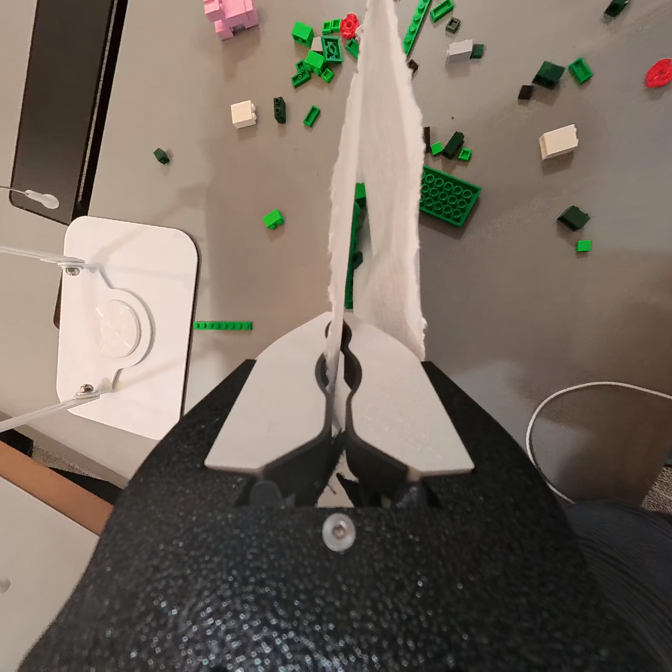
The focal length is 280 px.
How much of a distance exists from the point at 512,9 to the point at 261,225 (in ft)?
0.833

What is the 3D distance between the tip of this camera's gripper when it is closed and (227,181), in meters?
0.218

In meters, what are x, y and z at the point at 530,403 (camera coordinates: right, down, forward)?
(0.160, 0.055, 0.233)

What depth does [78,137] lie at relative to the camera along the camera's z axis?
303 millimetres

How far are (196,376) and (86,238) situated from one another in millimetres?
195

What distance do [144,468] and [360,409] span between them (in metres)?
0.053

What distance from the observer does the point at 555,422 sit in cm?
23.0

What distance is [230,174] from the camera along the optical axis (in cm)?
27.1

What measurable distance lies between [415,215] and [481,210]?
6.61 inches

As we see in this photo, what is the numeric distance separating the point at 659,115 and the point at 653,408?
0.212m

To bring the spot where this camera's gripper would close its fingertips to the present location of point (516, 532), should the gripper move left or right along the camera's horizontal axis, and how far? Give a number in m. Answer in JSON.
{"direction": "right", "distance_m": 0.033}

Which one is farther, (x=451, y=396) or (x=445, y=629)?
(x=451, y=396)

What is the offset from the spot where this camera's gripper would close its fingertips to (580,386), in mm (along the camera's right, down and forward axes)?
(192, 49, 79)

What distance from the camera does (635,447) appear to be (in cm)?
21.9

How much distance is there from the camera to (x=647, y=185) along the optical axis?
0.204 m

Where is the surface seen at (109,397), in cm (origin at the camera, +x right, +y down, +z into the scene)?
(-25.8, 7.0, 32.0)

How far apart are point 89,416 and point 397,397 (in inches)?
15.73

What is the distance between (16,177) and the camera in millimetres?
325

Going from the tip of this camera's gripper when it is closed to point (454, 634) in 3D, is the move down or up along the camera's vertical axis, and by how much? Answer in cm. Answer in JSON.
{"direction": "down", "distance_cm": 5.1}

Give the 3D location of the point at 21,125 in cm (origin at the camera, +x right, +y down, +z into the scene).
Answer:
(-35.3, -23.6, 31.7)

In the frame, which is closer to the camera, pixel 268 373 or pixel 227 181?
pixel 268 373

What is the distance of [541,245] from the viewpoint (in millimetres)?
222

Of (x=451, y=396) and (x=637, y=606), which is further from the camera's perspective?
(x=637, y=606)

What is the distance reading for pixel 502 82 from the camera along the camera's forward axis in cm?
21.8

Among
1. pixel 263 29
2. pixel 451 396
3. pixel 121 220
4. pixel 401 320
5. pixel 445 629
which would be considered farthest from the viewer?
pixel 121 220

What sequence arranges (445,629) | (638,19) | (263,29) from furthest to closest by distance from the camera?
(263,29) > (638,19) > (445,629)

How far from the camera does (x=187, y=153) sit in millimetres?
279
